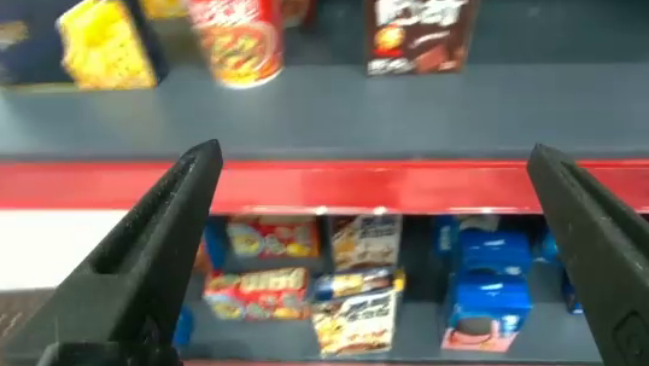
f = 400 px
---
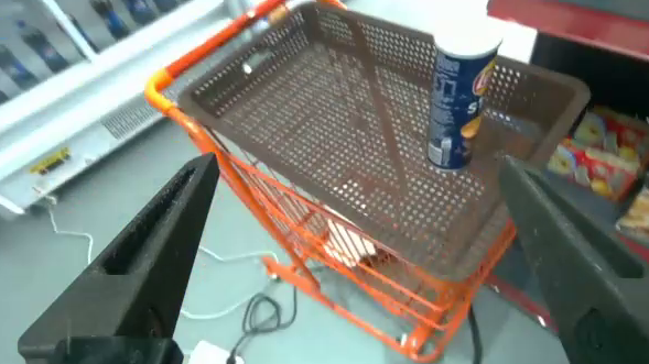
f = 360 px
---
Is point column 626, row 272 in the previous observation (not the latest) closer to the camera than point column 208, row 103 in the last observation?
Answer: yes
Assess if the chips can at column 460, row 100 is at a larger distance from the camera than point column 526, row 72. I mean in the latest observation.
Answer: no
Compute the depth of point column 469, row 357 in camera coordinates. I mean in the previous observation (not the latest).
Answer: 0.560 m
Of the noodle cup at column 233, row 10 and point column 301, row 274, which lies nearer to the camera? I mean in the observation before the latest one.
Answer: the noodle cup at column 233, row 10
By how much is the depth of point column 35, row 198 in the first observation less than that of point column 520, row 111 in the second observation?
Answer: 0.244 m
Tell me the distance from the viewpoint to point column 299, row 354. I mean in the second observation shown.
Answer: 1.033 m
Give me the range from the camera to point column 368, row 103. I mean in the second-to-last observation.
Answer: 0.330 m
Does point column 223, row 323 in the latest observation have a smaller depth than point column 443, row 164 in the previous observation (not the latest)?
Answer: no
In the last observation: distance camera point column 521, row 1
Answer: 0.560 m
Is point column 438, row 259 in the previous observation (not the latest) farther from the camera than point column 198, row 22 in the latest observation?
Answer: no
